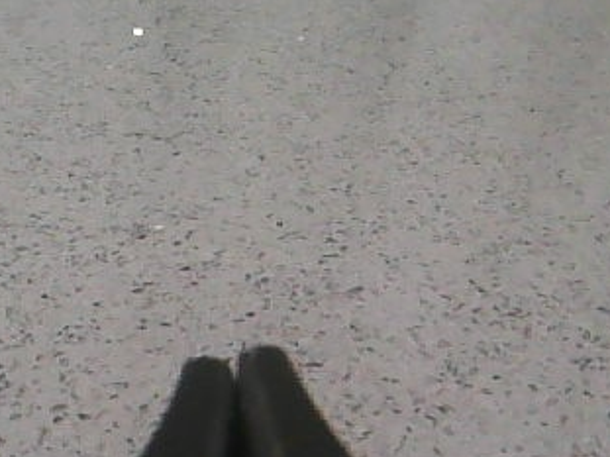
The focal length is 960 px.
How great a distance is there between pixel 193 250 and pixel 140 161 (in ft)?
0.182

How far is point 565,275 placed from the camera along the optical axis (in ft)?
0.925

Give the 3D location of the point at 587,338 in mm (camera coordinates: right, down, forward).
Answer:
(73, 28, 258)

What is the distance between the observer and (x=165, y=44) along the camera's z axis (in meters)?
0.405

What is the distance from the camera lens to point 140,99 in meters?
0.357

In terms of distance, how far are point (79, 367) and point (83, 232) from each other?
0.194 ft

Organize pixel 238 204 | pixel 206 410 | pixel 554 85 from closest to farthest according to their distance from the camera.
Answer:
pixel 206 410, pixel 238 204, pixel 554 85

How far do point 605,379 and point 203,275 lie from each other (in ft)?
0.345

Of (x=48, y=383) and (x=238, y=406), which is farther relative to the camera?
(x=48, y=383)

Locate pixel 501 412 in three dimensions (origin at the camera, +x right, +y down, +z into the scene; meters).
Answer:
(0.045, 0.042, 0.230)

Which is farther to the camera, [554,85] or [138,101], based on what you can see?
[554,85]

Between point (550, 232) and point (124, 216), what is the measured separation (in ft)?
0.426

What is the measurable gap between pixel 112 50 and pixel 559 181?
0.186 m

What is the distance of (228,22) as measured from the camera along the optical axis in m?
0.436

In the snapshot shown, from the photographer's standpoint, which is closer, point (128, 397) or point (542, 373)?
point (128, 397)

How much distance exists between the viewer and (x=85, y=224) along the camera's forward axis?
279 mm

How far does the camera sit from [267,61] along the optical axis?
399 mm

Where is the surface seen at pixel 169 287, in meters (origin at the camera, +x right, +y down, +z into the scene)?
(-0.036, 0.016, 0.257)

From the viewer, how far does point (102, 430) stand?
210 millimetres

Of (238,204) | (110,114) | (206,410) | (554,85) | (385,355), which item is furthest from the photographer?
(554,85)

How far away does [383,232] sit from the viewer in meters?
0.292

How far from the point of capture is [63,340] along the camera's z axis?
9.21 inches

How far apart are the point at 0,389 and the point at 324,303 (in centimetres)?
8.6
